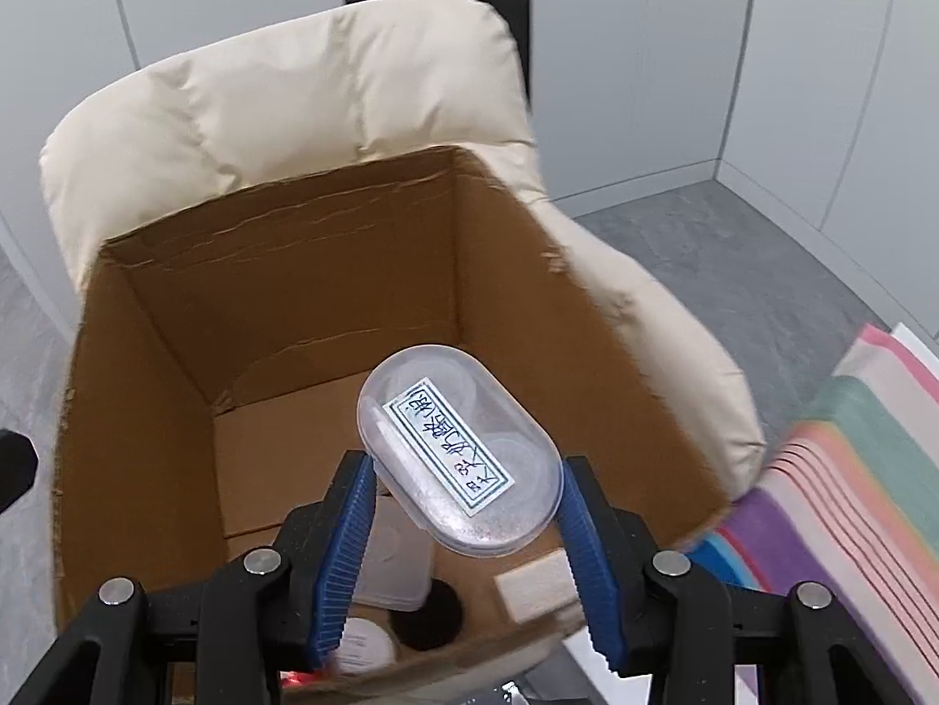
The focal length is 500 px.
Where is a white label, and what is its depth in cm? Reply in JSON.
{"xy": [423, 417], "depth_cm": 11.7}
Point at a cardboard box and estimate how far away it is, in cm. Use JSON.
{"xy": [234, 333], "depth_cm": 39.5}
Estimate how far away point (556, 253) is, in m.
0.257
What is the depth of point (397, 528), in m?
0.332
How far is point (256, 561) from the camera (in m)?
0.074
